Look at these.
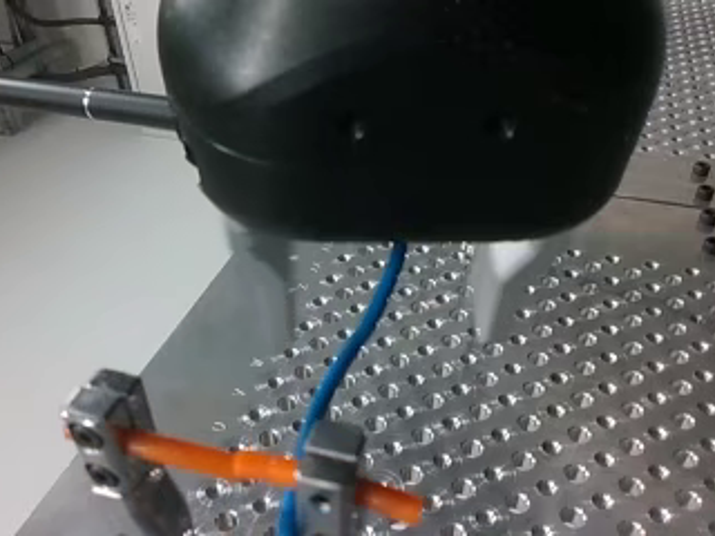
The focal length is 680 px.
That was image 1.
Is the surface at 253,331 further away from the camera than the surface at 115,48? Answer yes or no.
no
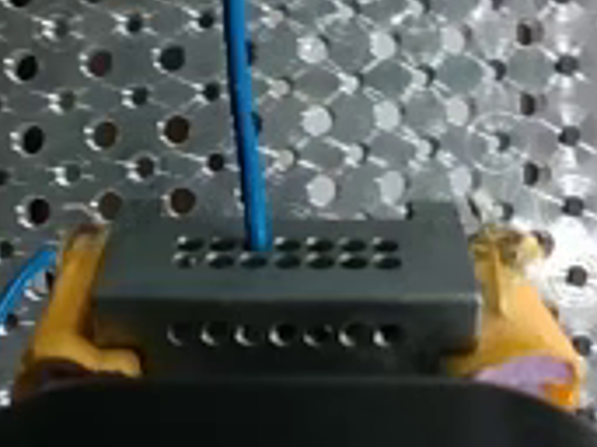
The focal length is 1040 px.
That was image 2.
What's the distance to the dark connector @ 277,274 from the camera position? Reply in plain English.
Roughly 11.9cm from the viewpoint.
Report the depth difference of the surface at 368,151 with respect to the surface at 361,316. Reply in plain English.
My estimate is 17.9cm.
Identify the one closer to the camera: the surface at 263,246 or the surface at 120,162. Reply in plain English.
The surface at 263,246, by the look of it.
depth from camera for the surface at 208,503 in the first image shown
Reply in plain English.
25.8cm or so.
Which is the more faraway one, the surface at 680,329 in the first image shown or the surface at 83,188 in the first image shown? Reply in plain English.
My answer is the surface at 83,188 in the first image shown.
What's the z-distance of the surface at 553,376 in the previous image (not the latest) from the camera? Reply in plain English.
I'd say 31.1cm.
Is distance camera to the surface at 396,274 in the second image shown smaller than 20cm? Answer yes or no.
yes
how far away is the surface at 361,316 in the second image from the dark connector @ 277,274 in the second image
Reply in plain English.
~1.1cm
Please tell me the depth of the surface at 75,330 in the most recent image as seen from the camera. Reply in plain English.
About 11.9cm from the camera.
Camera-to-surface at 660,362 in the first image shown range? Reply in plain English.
Looks like 31.6cm.
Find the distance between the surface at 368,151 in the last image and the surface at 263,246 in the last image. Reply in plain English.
Around 17.4cm, point to point.
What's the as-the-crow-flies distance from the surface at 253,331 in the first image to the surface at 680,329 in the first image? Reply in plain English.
About 20.8cm apart.
